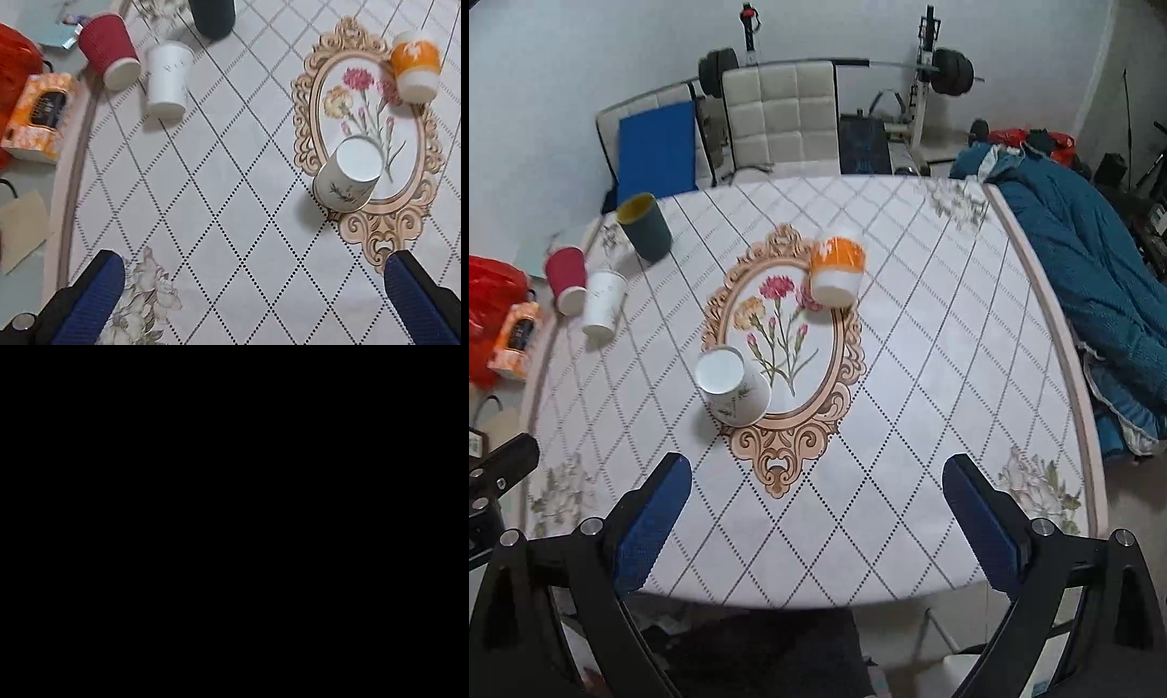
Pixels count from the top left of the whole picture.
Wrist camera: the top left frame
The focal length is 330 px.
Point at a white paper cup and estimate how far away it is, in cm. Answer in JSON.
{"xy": [168, 79], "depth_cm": 42.2}
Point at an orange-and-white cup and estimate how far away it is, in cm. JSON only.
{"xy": [415, 66], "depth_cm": 40.5}
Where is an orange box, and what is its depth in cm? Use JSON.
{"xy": [40, 118], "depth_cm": 42.2}
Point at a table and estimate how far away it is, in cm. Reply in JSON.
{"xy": [251, 276], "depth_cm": 37.2}
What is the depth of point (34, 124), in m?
0.418
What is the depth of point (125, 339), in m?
0.344
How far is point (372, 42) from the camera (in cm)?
50.3
